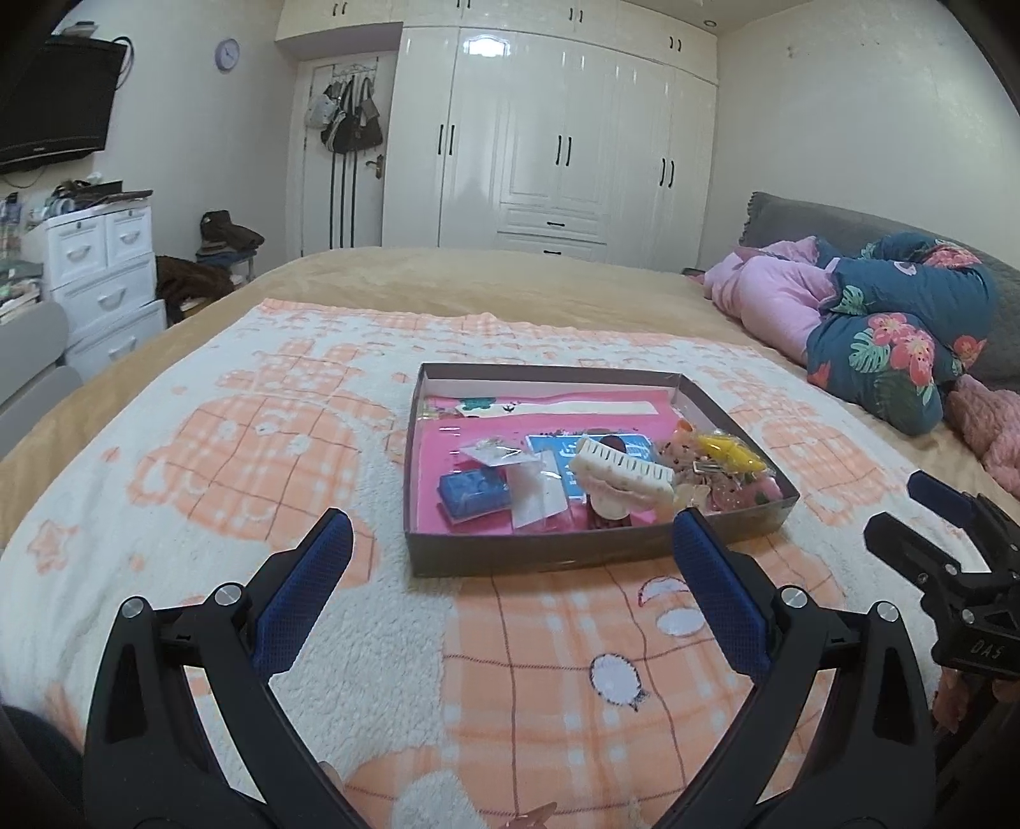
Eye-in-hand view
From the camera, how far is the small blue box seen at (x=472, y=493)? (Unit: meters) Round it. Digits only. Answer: 0.25
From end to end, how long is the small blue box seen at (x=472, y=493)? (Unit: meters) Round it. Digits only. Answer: 0.05
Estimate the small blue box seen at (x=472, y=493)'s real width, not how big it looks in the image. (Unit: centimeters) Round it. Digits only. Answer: 3
